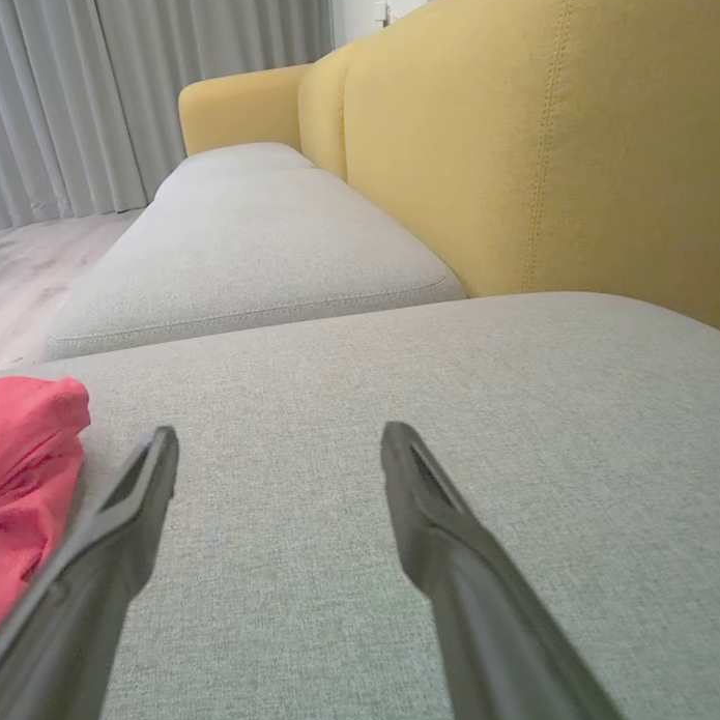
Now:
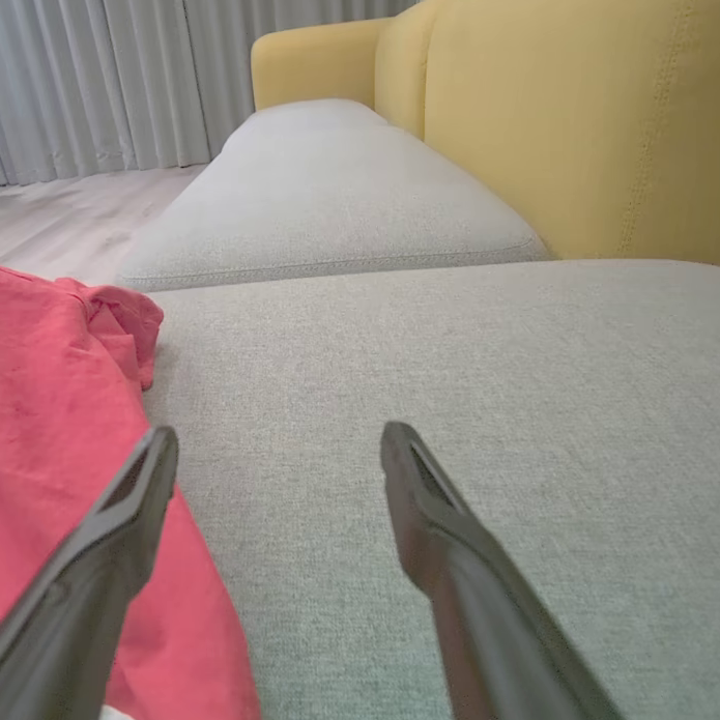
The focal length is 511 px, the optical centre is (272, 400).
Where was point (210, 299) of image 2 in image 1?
[135, 364]
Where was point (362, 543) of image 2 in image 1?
[274, 617]
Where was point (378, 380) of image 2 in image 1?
[293, 442]
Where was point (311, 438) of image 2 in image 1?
[227, 510]
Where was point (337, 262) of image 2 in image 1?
[264, 311]
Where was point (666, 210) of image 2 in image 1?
[562, 244]
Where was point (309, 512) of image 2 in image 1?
[224, 589]
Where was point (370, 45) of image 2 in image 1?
[291, 91]
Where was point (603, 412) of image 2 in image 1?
[500, 458]
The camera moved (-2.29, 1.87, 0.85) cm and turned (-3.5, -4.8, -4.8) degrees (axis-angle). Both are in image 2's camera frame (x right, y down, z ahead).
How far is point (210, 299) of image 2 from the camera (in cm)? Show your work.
Match in image 1: (135, 364)
Lens distortion: small
Corrected for the turn = (135, 364) rotated by (3.5, 4.8, 4.8) degrees = (184, 324)
Shift in x = 184 − 210 = -26 px
Pixels from centre = 184 − 272 = -88 px
Depth = (focal length × move right − pixels from centre × move ahead) ÷ shift = (511 × (-2.29) − (-88) × 0.85) ÷ (-26) = (-1170.19 − (-74.8)) ÷ (-26) = -1095.39 ÷ (-26) = 42.1 cm
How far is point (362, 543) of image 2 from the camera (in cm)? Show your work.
Match in image 1: (274, 617)
Lens distortion: small
Corrected for the turn = (274, 617) rotated by (3.5, 4.8, 4.8) degrees = (300, 583)
Shift in x = 300 − 362 = -62 px
Pixels from centre = 300 − 272 = 28 px
Depth = (focal length × move right − pixels from centre × move ahead) ÷ shift = (511 × (-2.29) − 28 × 0.85) ÷ (-62) = (-1170.19 − 23.8) ÷ (-62) = -1193.99 ÷ (-62) = 19.3 cm
